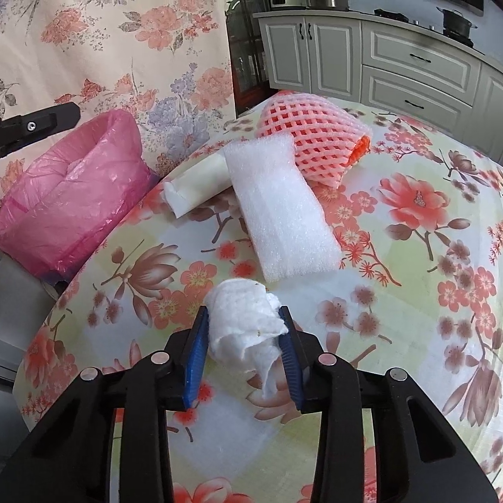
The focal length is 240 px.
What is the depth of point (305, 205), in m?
0.15
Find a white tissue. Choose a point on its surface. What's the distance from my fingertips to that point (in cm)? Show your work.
Where the fingertips would meet: pixel (244, 321), depth ≈ 12.9 cm
White tissue: pixel (246, 324), depth ≈ 9.9 cm
Forward = object depth − fingertip depth = 9.9 − 12.9 = -3.0 cm
Right of the fingertips ≈ 0.0 cm
Down from the fingertips ≈ -0.7 cm
Straight-line distance = √(forward² + right² + down²) = √((-3.0)² + 0.0² + (-0.7)²) = 3.1 cm
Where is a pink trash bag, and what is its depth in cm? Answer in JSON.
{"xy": [74, 192], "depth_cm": 18.8}
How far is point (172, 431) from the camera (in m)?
0.12
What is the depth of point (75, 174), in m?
0.18
